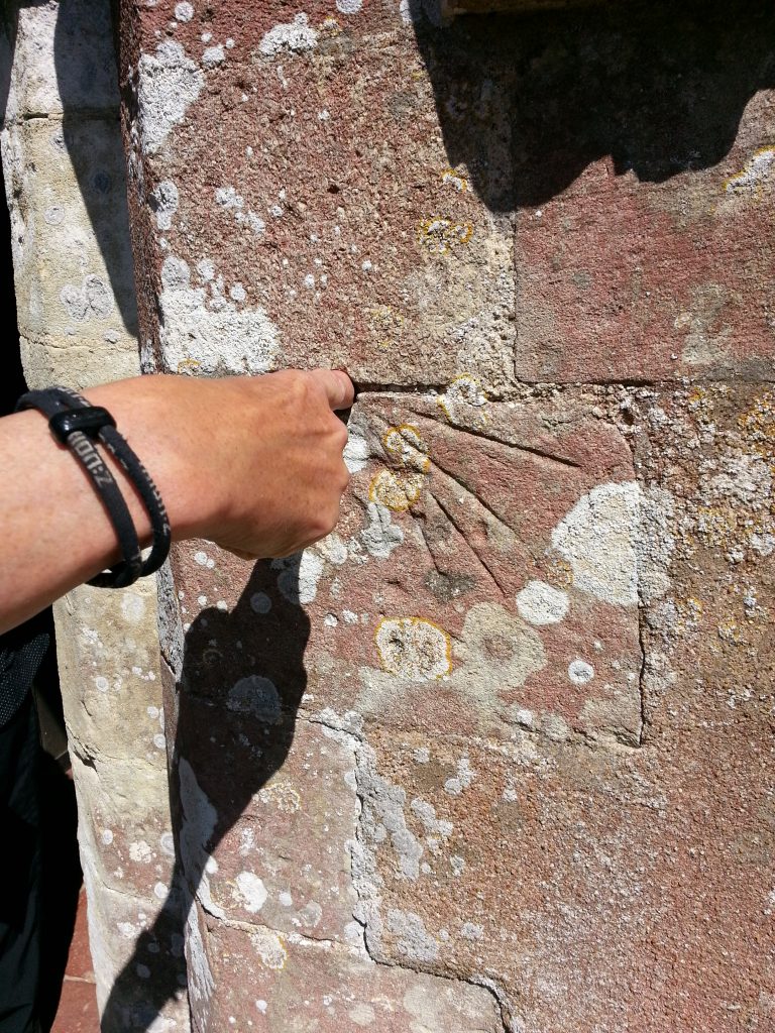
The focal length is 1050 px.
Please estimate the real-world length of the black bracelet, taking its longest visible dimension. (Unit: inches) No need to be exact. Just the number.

3

